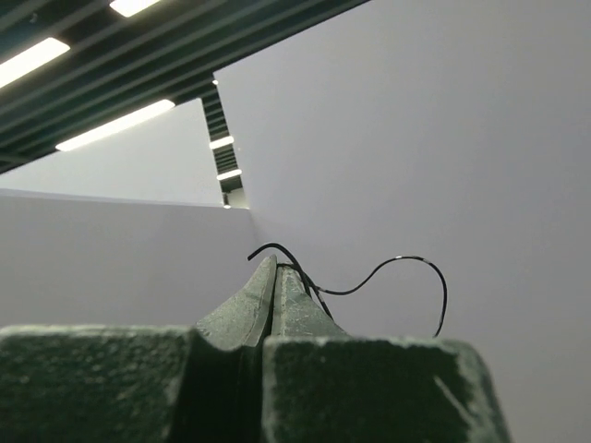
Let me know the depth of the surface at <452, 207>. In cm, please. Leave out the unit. 65.1
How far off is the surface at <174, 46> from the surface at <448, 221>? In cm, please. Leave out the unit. 213.5
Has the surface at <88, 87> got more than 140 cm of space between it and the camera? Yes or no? Yes.
